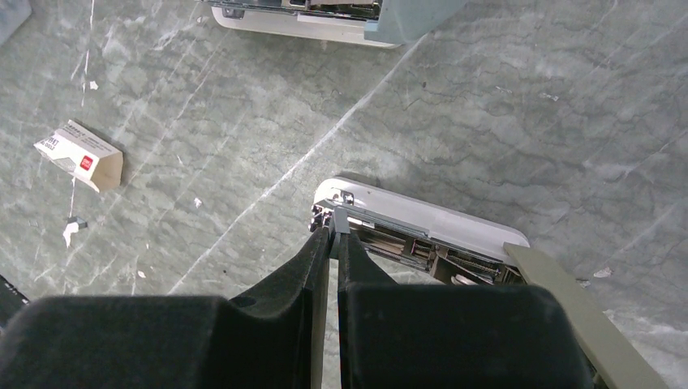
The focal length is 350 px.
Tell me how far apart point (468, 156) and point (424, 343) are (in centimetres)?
14.1

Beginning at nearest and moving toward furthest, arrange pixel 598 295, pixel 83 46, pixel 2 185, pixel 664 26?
pixel 664 26
pixel 598 295
pixel 83 46
pixel 2 185

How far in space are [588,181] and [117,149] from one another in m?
0.280

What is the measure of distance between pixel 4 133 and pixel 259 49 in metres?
0.270

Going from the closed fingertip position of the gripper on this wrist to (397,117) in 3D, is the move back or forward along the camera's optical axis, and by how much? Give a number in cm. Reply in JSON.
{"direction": "forward", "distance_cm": 1.9}

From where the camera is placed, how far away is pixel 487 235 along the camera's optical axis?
5.97 inches

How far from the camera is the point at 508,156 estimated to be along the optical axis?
15.4 centimetres

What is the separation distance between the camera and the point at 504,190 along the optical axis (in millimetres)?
158

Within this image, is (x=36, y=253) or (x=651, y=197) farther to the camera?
(x=36, y=253)

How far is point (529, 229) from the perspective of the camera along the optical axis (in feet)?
0.518

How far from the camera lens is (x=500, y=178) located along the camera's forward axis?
157 mm

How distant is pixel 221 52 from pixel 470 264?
17.1 cm

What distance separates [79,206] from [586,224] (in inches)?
13.61

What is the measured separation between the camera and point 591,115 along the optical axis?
0.139m

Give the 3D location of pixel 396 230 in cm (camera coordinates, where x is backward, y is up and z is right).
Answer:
(-15.9, -1.7, 2.1)

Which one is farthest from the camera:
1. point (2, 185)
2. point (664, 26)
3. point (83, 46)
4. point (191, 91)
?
point (2, 185)

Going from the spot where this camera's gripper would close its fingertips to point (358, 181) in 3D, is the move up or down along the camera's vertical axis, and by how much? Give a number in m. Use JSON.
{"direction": "up", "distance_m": 0.024}

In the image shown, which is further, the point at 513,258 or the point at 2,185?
the point at 2,185

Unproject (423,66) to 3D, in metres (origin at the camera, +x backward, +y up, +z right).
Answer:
(-0.158, 0.057, 0.033)

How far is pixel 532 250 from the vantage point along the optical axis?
0.144m

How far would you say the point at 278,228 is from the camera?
8.30 inches

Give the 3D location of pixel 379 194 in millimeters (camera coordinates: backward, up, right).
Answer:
(-172, -1, 14)

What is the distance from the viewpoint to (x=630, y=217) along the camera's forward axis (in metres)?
0.142

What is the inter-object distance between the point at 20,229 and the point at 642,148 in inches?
18.32

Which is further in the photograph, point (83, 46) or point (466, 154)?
point (83, 46)

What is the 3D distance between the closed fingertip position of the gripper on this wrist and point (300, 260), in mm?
46

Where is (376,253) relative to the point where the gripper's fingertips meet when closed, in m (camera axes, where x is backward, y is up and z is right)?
(-0.021, -0.010, 0.018)
